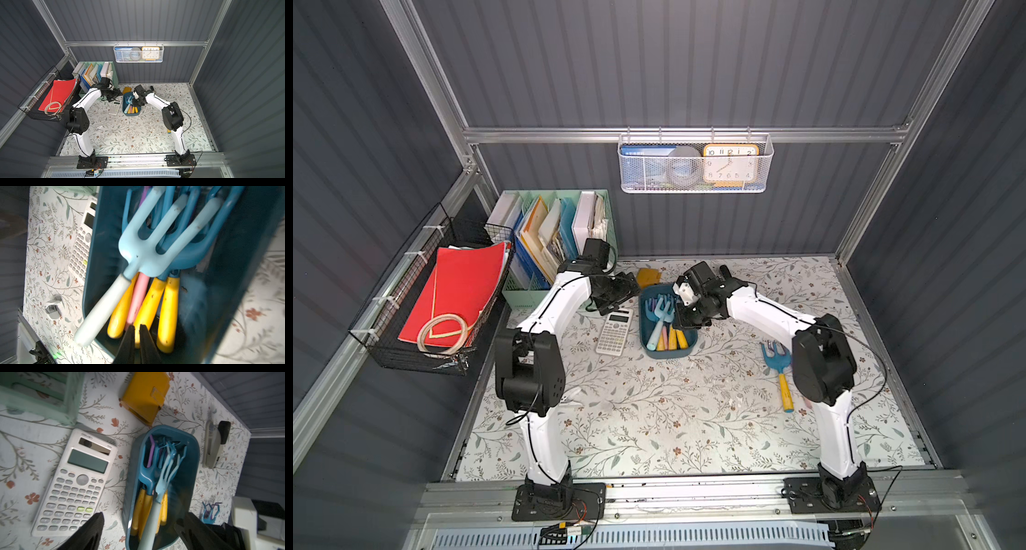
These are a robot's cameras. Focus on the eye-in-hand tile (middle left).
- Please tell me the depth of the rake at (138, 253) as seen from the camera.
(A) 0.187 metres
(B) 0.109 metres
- (B) 0.109 metres
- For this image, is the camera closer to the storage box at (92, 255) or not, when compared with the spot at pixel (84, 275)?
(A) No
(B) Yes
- (B) Yes
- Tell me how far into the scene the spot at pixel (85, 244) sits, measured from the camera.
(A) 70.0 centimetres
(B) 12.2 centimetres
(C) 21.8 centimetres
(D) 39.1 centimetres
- (C) 21.8 centimetres
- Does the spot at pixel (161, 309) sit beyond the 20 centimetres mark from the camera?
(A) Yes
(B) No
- (B) No
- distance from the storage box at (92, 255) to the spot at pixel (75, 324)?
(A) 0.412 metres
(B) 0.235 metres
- (B) 0.235 metres
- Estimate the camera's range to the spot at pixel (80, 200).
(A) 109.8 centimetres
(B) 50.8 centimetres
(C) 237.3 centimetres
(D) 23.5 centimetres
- (D) 23.5 centimetres
